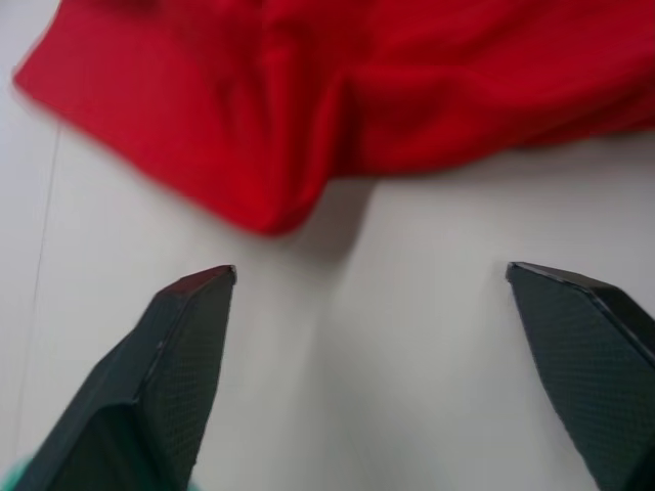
dist the surface at x=338, y=358 to the surface at x=289, y=72:
8.9 cm
the surface at x=481, y=309 distance to camera:
11.3 cm
range to the surface at x=618, y=310:
6.7 cm
the surface at x=481, y=309 distance from the surface at x=373, y=359:
3.7 cm
depth reading for the surface at x=338, y=358:
13.4 cm
estimated 3D distance, the surface at x=398, y=123 to the surface at x=418, y=161:
1.2 cm
closer to viewer the surface at x=373, y=359 vs the surface at x=289, y=72:
the surface at x=289, y=72
